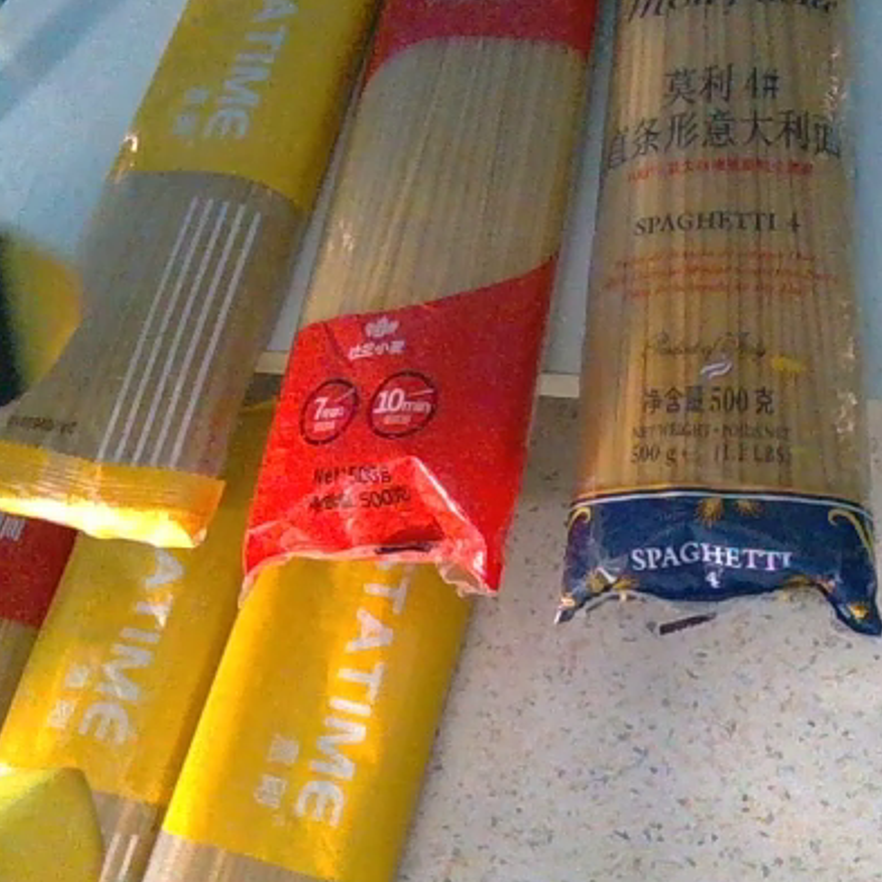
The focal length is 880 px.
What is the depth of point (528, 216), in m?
0.27
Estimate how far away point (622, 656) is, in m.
0.30
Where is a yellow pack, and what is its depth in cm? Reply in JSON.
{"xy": [167, 254], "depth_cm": 29.5}
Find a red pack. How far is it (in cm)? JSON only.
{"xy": [447, 227], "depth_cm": 27.0}
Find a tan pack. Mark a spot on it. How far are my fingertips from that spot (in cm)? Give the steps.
Where the fingertips would meet: at (530, 811), depth: about 9.3 cm
Tan pack: at (728, 297), depth: about 23.9 cm
Forward = object depth - fingertip depth = 23.9 - 9.3 = 14.6 cm
Right of the fingertips: about 5.6 cm
Down from the fingertips: about -8.6 cm
Distance = sqrt(forward^2 + right^2 + down^2) = sqrt(14.6^2 + 5.6^2 + (-8.6)^2) = 17.8 cm
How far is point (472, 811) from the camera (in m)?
0.29
